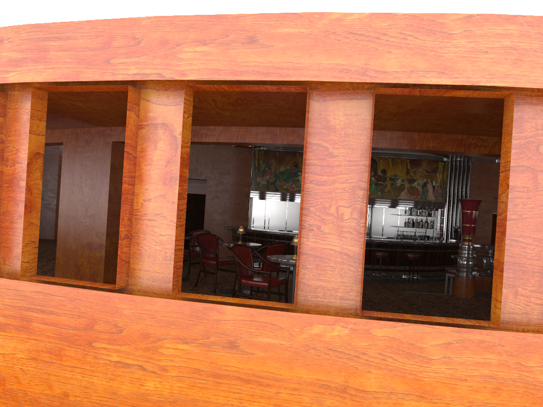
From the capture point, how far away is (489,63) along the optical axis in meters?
2.82

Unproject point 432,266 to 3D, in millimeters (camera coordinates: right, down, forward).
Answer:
(4379, 1541, 12751)

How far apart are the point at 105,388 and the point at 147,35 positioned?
2435mm

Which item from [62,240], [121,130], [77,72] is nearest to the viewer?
[77,72]

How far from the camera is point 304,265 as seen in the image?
3.17 metres

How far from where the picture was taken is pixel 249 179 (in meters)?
15.0

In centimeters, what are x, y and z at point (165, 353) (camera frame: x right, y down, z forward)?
(-71, 96, 313)

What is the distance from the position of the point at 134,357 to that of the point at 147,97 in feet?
6.03

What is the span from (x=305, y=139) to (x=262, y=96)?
1296 mm

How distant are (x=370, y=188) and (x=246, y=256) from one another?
10.1 meters

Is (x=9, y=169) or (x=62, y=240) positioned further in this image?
(x=62, y=240)

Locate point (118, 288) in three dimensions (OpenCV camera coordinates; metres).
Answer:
(-1.08, 0.56, 3.33)

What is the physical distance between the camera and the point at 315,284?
10.4 feet

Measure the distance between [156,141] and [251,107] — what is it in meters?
1.52

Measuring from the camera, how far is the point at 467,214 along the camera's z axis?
305 inches

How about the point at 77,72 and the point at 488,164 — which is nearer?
the point at 77,72

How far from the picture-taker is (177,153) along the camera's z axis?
337cm

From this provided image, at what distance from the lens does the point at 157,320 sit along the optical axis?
3148 millimetres

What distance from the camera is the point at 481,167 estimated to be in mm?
14712

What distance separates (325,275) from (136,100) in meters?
1.83

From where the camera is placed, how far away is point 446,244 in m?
12.5

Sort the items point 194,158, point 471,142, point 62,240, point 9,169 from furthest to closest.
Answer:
point 194,158
point 62,240
point 471,142
point 9,169

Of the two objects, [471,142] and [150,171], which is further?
[471,142]
